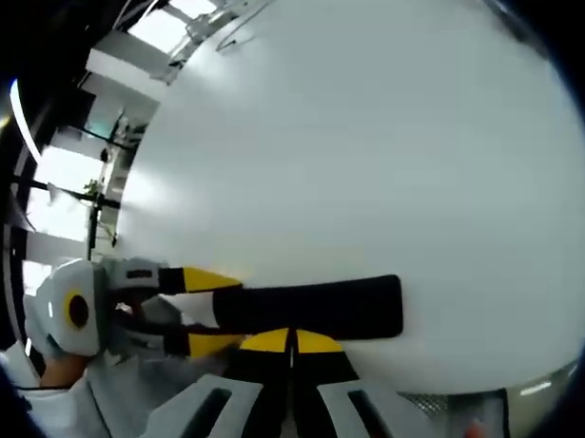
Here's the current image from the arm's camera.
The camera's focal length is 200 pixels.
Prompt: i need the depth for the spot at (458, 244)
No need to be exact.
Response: roughly 91 mm

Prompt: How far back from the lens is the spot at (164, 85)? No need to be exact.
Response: roughly 2610 mm

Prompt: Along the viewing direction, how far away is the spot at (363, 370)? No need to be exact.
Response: roughly 99 mm

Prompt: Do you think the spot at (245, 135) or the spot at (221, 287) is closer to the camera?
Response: the spot at (221, 287)

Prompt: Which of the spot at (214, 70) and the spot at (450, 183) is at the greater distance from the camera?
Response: the spot at (214, 70)

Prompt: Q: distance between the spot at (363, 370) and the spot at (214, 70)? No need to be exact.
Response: roughly 574 mm

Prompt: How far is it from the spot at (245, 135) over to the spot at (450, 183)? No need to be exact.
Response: roughly 202 mm

